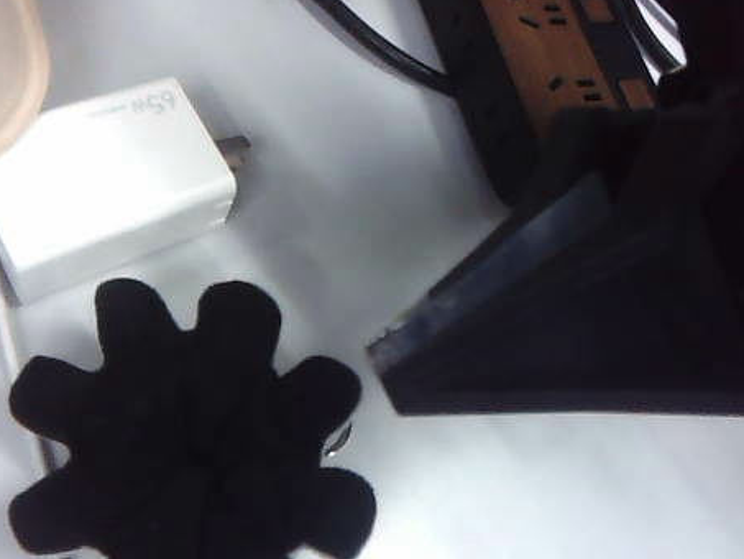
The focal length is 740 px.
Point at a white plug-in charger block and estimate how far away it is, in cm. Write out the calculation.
Location: (119, 176)
Edges: (70, 105), (133, 259)
Span in pixels = sqrt((133 - 70)^2 + (259 - 105)^2) = 166 px
Physical span ≈ 4.7 cm
Depth = focal length * physical span / span in pixels = 740 * 4.7 / 166 = 21.0 cm
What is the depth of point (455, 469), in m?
0.251
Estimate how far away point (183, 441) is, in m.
0.185
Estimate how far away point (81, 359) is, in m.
0.221
